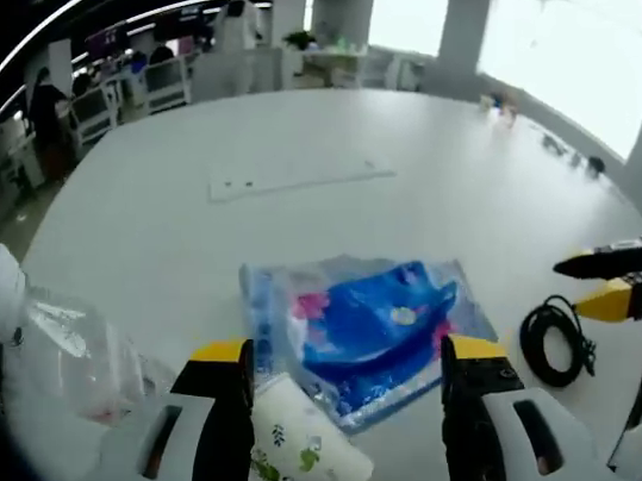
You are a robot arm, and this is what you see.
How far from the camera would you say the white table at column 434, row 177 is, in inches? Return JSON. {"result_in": 15.6}
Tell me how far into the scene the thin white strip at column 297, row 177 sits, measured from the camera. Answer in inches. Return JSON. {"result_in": 14.6}
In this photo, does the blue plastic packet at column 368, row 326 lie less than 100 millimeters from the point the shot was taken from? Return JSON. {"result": false}
